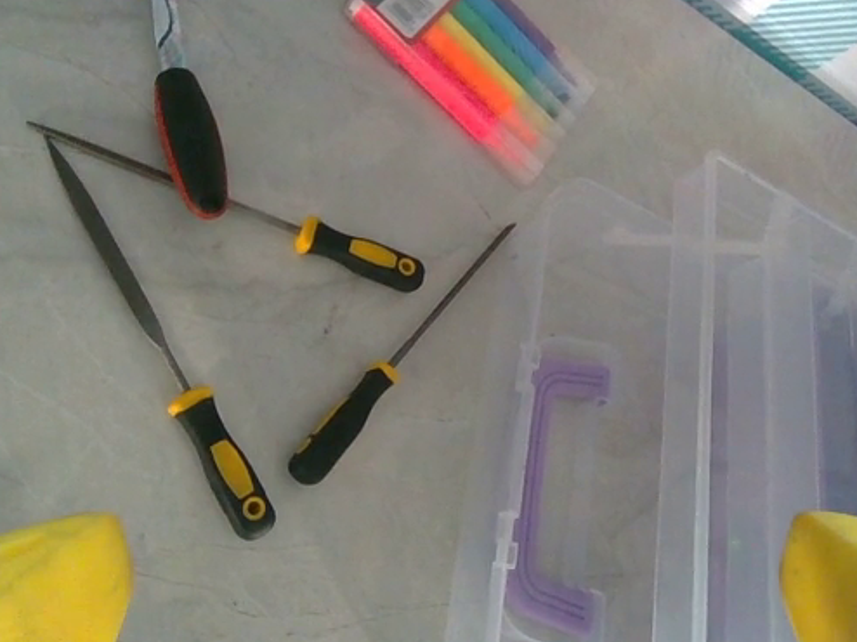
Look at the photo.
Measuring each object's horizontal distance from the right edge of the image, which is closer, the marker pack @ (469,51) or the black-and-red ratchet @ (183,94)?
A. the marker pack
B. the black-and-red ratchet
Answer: A
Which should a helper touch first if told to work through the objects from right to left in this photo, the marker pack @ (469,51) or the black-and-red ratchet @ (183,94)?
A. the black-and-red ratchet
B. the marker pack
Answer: B
